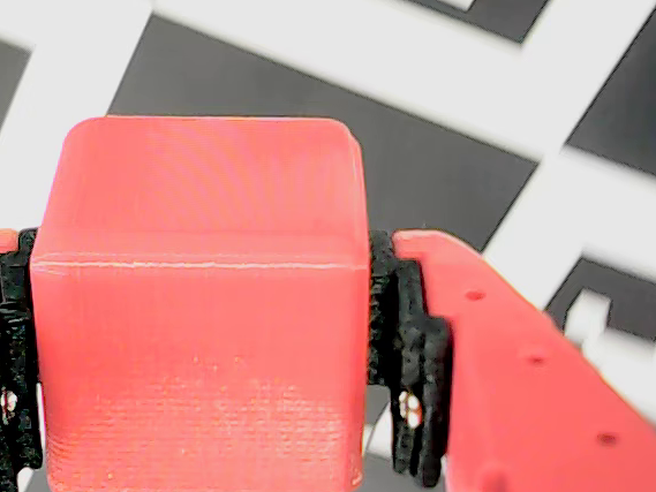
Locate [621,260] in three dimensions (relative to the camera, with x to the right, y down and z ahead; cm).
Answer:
(4.4, 0.2, 11.0)

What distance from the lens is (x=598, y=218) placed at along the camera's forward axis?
0.107 metres

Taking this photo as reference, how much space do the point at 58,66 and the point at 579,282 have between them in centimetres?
8.0

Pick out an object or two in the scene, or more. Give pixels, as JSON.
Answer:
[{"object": "checkered marker board", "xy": [307, 51]}, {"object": "small matte red plastic cube", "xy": [197, 316]}]

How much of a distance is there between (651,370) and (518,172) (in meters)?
0.042

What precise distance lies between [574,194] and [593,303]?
0.73 inches

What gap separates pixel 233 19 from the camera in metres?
0.097

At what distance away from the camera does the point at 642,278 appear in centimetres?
11.1

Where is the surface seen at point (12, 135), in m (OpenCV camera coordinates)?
(-0.043, -0.015, 0.101)

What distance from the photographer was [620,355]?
11.7cm

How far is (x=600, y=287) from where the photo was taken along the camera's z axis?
0.112 m

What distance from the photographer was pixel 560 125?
0.335 feet

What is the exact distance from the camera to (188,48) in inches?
3.87

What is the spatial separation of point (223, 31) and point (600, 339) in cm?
7.3

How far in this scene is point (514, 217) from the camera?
107 mm
